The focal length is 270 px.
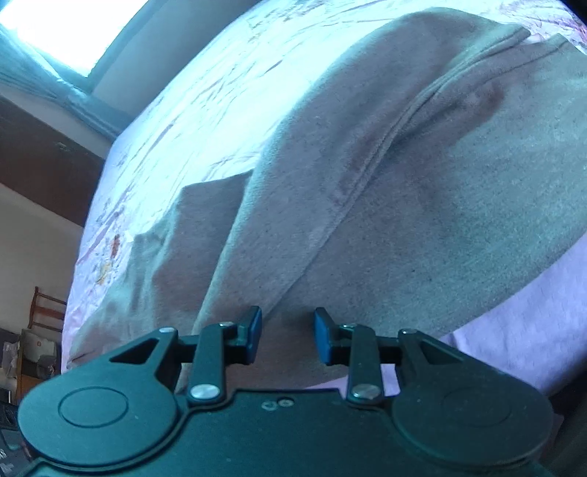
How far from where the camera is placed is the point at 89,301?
53.8 cm

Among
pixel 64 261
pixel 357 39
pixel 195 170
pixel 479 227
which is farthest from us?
pixel 64 261

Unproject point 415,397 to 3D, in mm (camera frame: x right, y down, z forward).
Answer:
(30, 34, 52)

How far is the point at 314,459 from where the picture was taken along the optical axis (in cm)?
3.8

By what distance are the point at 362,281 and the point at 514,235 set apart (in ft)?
0.302

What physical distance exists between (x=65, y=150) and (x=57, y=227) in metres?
0.791

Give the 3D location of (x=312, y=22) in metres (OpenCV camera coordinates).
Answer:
(0.045, -0.406, 0.362)

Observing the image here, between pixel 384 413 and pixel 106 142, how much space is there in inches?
86.05

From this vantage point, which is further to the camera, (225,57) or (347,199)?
(225,57)

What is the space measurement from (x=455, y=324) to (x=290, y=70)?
36.8 cm

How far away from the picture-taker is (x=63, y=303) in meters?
1.632

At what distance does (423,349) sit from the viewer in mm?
79

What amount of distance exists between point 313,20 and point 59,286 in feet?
8.161

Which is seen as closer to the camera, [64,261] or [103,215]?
[103,215]

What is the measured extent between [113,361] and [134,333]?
265 mm

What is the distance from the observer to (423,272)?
12.7 cm

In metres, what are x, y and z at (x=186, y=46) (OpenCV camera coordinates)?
(-0.602, -1.214, 1.212)

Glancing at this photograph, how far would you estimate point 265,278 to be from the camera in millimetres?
151

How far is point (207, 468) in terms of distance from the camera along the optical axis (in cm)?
3.5

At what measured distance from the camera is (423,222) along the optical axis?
134 millimetres

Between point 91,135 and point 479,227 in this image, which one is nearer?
point 479,227

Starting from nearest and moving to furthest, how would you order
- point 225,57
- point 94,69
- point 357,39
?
point 357,39, point 225,57, point 94,69

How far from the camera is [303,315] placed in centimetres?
14.7
